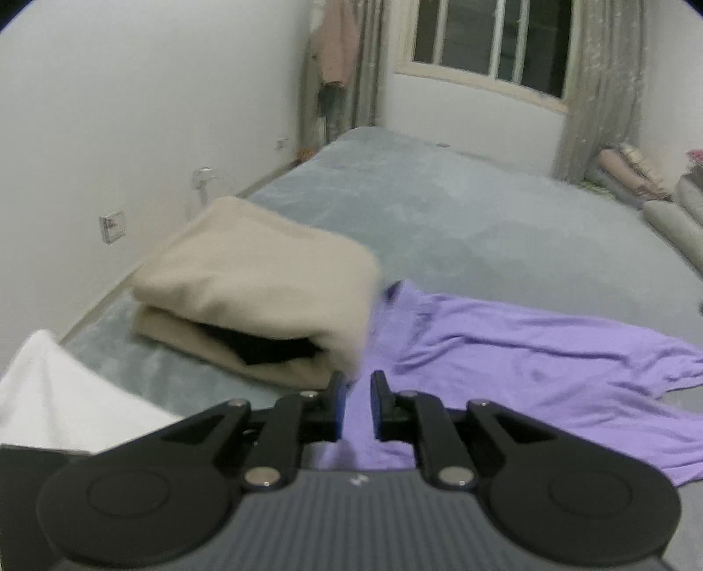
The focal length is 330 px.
(1) Find which of point (170,233) and the folded tan sweater @ (259,286) lies farther from the camera.
Solution: point (170,233)
(2) Find which of the soft purple shirt @ (505,352) and the grey bed cover @ (440,211) lies farther from the camera.
Solution: the grey bed cover
(3) Find which of point (253,323) and point (593,124) lies farther from the camera.
Solution: point (593,124)
